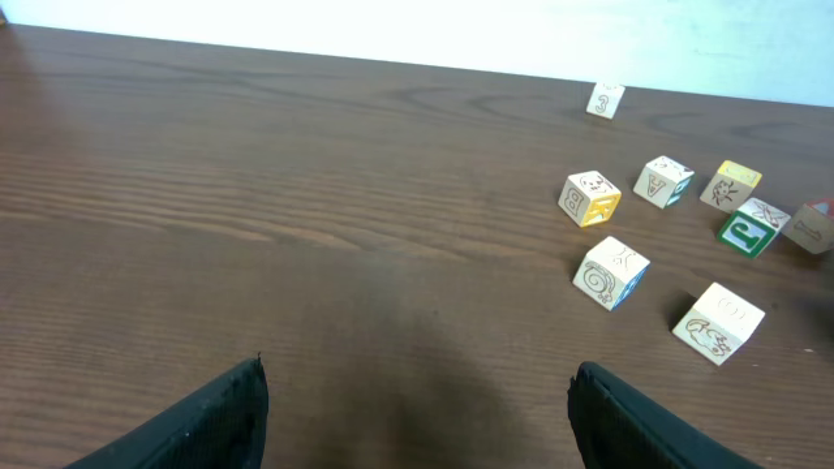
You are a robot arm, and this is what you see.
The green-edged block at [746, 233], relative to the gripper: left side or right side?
right
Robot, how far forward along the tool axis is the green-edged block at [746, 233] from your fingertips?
21.6 cm
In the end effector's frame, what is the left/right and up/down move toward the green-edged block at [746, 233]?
24.7 cm to the right, 6.7 cm down
